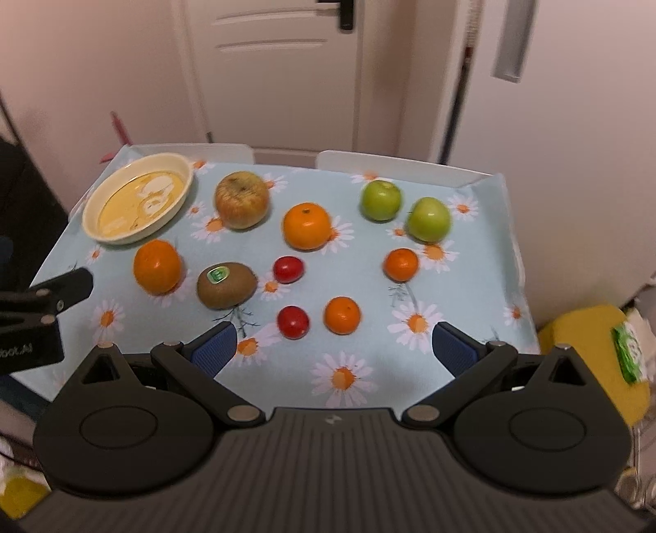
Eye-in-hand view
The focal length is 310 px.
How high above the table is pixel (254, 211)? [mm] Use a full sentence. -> Measured up from the table, pixel (254, 211) is at 36 millimetres.
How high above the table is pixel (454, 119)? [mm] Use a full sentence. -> Measured up from the table, pixel (454, 119) is at 82 millimetres.
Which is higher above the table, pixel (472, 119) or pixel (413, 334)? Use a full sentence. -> The one that's higher is pixel (472, 119).
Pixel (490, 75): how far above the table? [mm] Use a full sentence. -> Measured up from the table, pixel (490, 75) is at 172 millimetres.
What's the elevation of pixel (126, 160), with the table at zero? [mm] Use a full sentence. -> Relative to the table, the height of pixel (126, 160) is 31 millimetres.
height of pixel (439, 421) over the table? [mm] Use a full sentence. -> Measured up from the table, pixel (439, 421) is at 220 millimetres.
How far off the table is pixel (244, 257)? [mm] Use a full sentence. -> Pixel (244, 257) is 0 millimetres above the table.
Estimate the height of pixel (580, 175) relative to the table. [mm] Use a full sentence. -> Pixel (580, 175) is 43 millimetres above the table.
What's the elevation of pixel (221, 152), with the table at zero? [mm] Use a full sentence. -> Pixel (221, 152) is 22 millimetres above the table.
